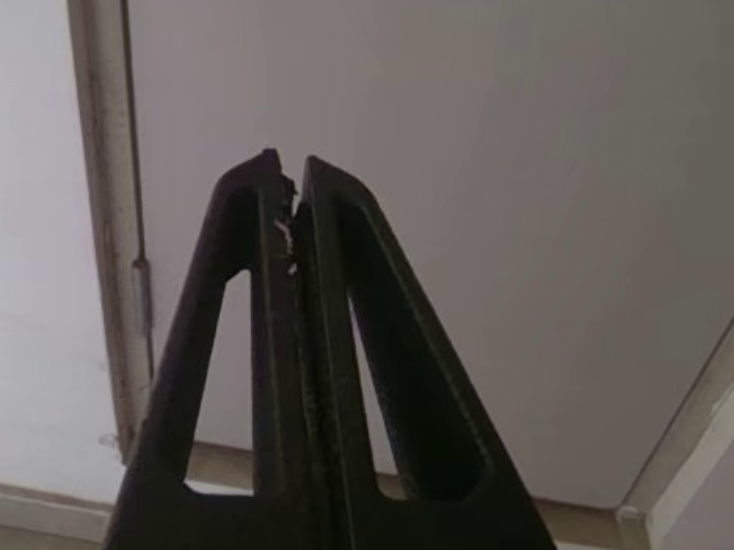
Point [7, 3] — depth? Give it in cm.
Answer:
Close to 65.9 centimeters.
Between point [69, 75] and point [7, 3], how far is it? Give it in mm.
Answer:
Estimated: 68 millimeters.
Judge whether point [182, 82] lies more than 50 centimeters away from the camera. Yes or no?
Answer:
yes
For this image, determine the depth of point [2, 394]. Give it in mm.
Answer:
It's 1018 millimeters away.
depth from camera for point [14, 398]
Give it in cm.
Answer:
102.1 centimeters or so.
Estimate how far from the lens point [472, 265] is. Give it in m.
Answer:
Around 0.861 meters.
